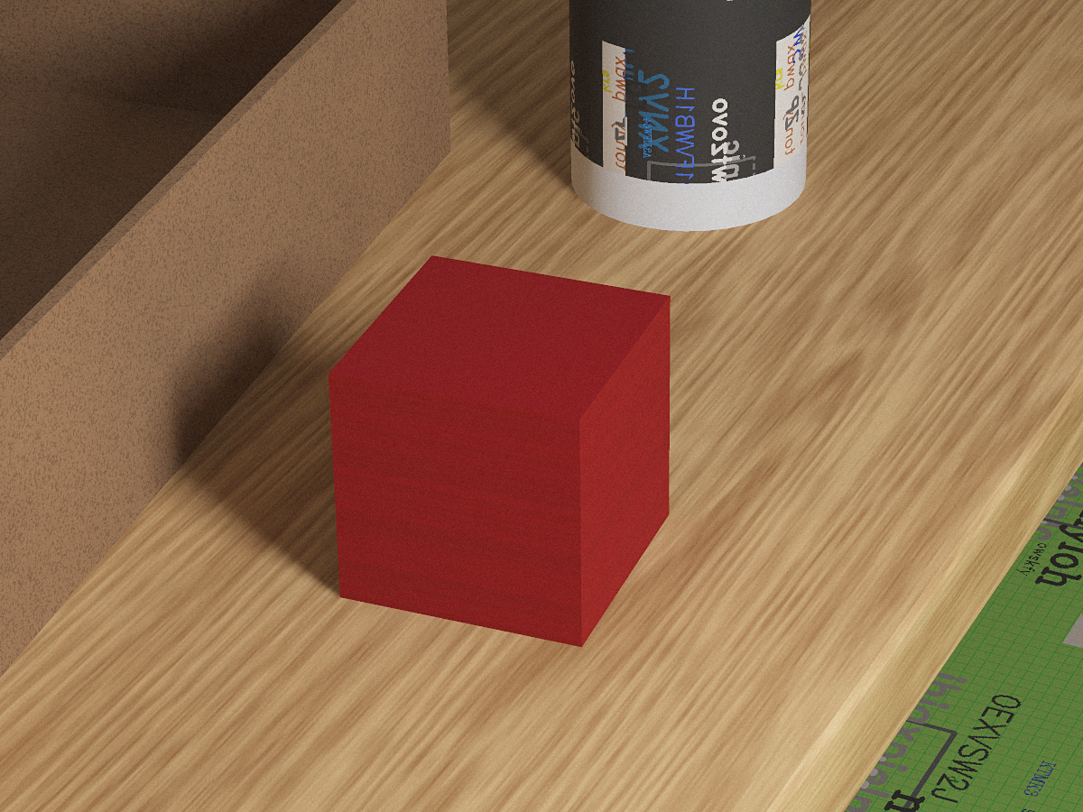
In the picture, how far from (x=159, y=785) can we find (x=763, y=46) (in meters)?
0.306

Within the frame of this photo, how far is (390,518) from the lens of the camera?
781 mm

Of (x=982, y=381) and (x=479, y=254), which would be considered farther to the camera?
(x=479, y=254)

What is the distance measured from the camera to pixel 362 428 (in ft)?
2.529

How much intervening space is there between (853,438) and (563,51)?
0.816 feet

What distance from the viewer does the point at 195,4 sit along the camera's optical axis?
100.4 cm

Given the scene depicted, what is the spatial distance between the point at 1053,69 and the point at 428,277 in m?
0.312

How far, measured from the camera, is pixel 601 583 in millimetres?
784

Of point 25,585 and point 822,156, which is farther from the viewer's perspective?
point 822,156

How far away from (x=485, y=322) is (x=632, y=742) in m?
0.107

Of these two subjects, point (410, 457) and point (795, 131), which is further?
point (795, 131)

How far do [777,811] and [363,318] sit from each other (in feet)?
0.787

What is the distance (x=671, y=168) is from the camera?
947mm

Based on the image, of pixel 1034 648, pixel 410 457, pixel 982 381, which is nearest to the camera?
pixel 410 457

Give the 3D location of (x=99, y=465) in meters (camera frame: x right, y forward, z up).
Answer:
(-0.105, 0.804, -0.014)

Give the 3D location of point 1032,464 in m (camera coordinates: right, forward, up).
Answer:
(0.124, 0.853, -0.015)

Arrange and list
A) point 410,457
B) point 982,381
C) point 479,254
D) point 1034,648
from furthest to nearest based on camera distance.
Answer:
point 1034,648, point 479,254, point 982,381, point 410,457

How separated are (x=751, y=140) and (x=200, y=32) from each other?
0.176m

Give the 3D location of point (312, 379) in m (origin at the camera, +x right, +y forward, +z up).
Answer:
(-0.060, 0.887, 0.007)

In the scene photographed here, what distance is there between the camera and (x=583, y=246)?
94.9 cm

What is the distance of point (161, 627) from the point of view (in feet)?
2.585

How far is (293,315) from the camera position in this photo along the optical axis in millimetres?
906

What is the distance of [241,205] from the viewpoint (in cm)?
86.0
